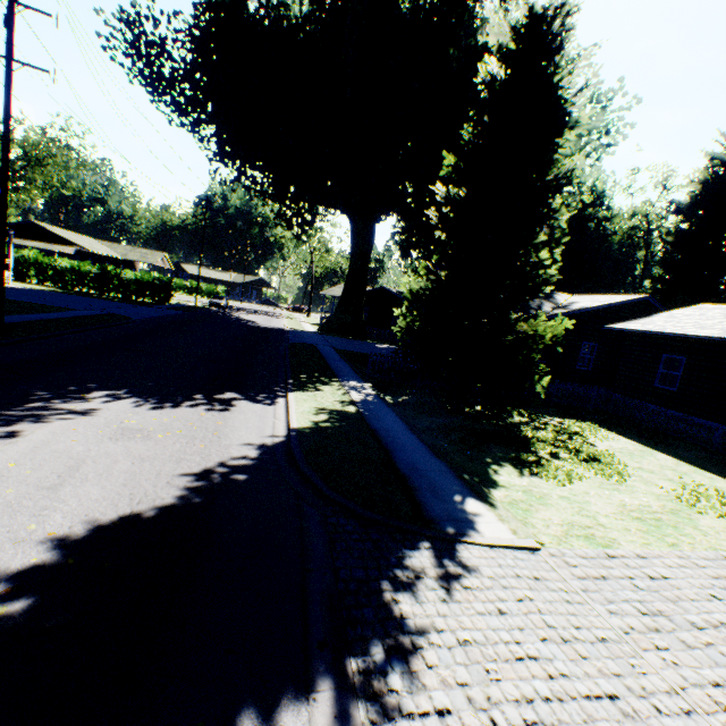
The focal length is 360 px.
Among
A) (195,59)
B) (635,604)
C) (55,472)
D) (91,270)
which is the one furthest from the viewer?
(91,270)

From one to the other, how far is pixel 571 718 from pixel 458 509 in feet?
10.1

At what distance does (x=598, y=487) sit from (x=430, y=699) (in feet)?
24.3

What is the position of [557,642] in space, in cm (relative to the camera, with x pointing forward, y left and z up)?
(374, -200, -288)

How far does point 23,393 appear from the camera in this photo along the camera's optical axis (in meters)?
7.87

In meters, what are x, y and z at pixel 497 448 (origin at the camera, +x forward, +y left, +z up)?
(9.99, -3.70, -2.36)

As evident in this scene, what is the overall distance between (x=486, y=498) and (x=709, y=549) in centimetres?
399

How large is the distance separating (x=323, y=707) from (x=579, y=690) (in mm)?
2305

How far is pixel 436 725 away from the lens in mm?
2768

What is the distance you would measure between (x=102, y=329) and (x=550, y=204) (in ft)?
63.9

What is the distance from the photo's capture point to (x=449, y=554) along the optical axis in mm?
4855

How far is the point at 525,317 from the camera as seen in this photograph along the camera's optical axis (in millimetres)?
13805

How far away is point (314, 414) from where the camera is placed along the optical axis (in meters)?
9.70

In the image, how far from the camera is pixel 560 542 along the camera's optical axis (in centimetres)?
577

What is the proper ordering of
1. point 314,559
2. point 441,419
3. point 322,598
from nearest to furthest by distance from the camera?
point 322,598, point 314,559, point 441,419

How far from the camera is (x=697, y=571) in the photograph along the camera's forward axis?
18.5 ft

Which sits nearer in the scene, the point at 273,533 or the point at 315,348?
the point at 273,533

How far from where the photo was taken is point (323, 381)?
14.0 metres

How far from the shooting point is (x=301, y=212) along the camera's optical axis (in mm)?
35219

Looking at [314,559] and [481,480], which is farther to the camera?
[481,480]

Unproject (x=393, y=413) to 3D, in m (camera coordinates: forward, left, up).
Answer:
(11.24, -0.93, -1.56)

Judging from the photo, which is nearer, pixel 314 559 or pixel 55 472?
pixel 314 559

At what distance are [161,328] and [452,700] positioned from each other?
22.5m
